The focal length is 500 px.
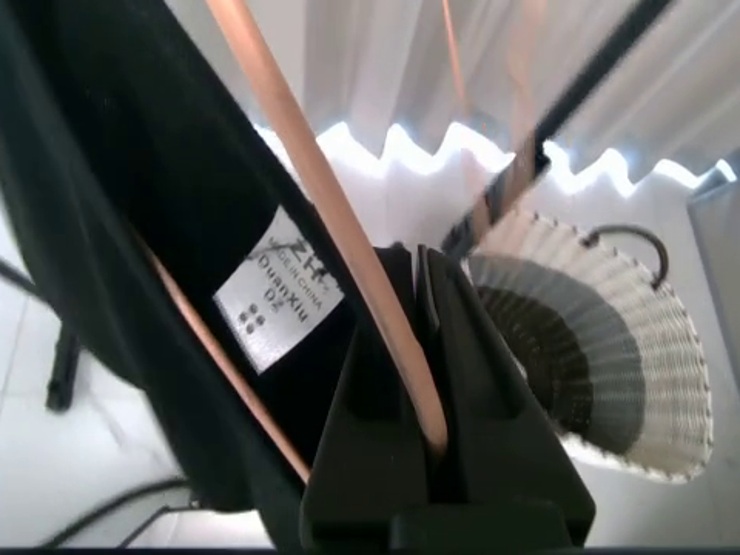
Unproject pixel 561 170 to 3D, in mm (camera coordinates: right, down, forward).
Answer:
(543, -303, 1400)

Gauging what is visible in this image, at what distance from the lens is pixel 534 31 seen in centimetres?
102.7

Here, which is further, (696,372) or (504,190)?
(696,372)

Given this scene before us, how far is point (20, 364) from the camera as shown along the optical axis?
1020 millimetres

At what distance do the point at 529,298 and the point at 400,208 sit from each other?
1.348 ft

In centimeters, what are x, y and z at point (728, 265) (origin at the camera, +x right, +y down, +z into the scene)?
(98.9, -3.2, 135.2)

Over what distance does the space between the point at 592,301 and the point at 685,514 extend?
64.2 cm

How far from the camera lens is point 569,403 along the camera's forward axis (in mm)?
1082

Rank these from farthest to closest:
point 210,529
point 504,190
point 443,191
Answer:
1. point 443,191
2. point 210,529
3. point 504,190

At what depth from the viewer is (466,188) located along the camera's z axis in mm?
1332

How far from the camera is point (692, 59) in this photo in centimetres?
109.2

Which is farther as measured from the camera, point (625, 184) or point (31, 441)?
point (625, 184)

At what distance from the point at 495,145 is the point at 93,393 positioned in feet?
3.796

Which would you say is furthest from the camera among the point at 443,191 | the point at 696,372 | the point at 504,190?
the point at 443,191

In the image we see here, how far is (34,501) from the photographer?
0.957 meters

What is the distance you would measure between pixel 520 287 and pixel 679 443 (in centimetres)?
39.9

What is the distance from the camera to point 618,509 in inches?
45.14

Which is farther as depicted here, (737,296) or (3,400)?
(737,296)

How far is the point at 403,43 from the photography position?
105.0cm

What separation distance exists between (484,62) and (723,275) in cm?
90.5

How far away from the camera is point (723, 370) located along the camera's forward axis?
4.265 feet

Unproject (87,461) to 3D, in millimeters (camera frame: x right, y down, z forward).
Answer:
(-568, 371, 992)

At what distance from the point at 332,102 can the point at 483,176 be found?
0.446 m
